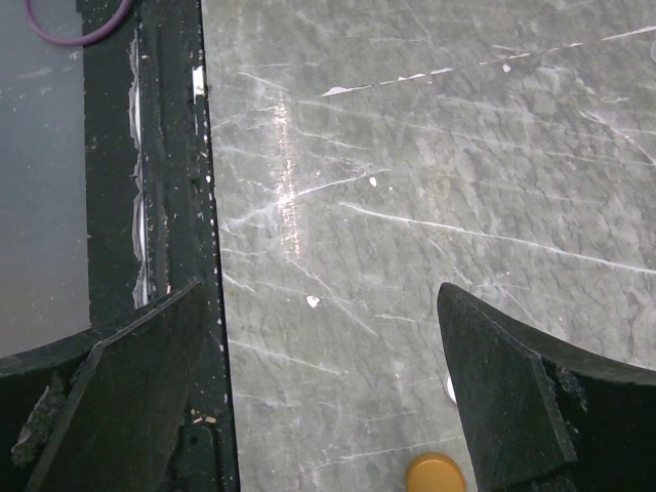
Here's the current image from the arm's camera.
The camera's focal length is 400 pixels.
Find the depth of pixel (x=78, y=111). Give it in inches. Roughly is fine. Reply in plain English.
Seen from the camera, pixel (x=78, y=111) lies at a depth of 15 inches.
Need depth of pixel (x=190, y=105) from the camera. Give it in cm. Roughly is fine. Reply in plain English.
Measured from the camera, pixel (x=190, y=105) is 36 centimeters away.
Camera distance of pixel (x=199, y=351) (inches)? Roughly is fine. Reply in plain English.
From the lens, pixel (x=199, y=351) is about 6 inches away.
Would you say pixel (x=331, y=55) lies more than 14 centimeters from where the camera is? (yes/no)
Yes
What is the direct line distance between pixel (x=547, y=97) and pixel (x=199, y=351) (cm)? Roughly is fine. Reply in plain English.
Pixel (x=547, y=97) and pixel (x=199, y=351) are 32 centimeters apart.
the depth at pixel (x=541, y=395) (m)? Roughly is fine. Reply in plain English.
The depth of pixel (x=541, y=395) is 0.07 meters.
